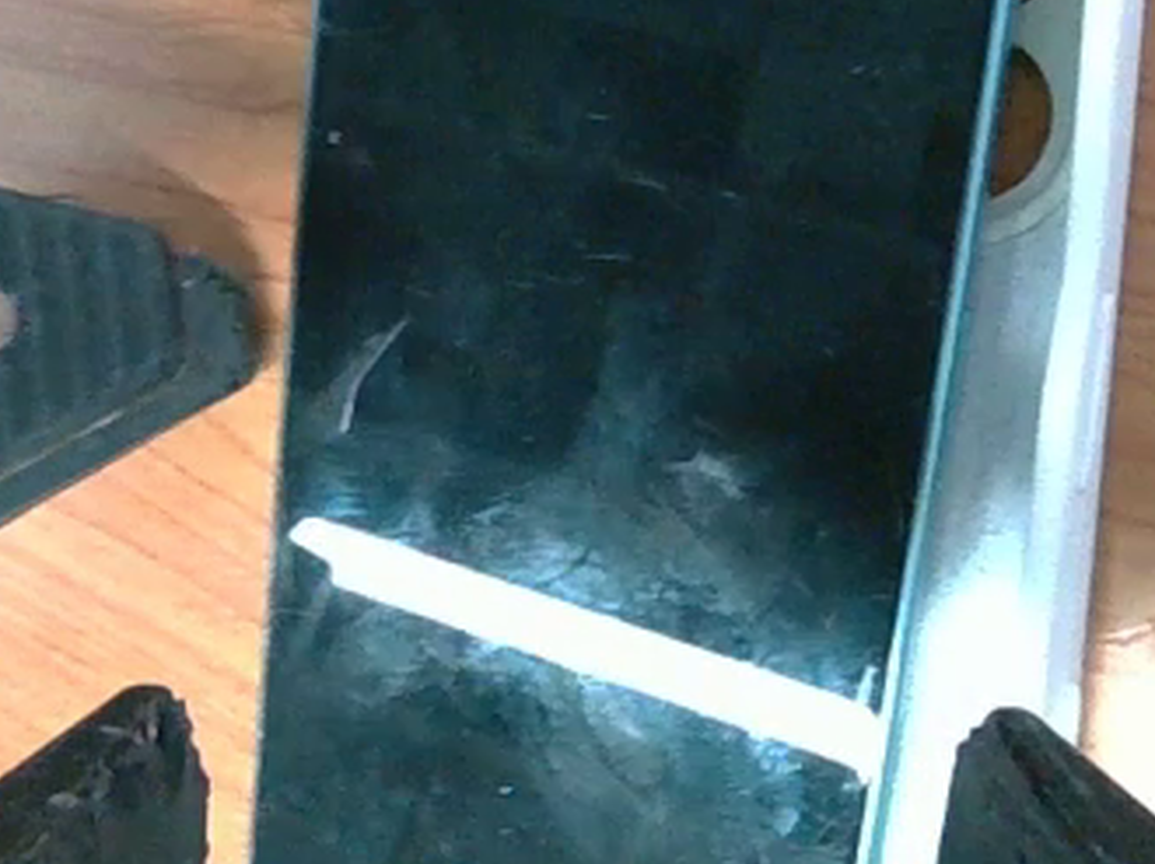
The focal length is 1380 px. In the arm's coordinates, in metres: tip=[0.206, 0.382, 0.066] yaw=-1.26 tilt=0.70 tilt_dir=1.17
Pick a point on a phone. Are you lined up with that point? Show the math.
Phone: at (659, 29)
Where the gripper would land if lowered vertically: (803, 618)
Error right in the picture ≈ -0.014 m
Error up in the picture ≈ 0.055 m
Picture right, in the arm's axes = (cos(yaw), sin(yaw)) = (cos(-1.26), sin(-1.26)) = (0.306, -0.952)
Picture up, in the arm's axes = (-sin(yaw), cos(yaw)) = (0.952, 0.306)
Move = error right · picture right + error up · picture up = -0.014 · (0.306, -0.952) + 0.055 · (0.952, 0.306) = (0.048, 0.030) m
Target = tip + move = (0.206, 0.382) + (0.048, 0.030) = (0.254, 0.412) m
Length of the move = √(0.048² + 0.030²) = 0.057 m
Lined up (within 0.02 m)? 0.057 ≥ 0.02, so no
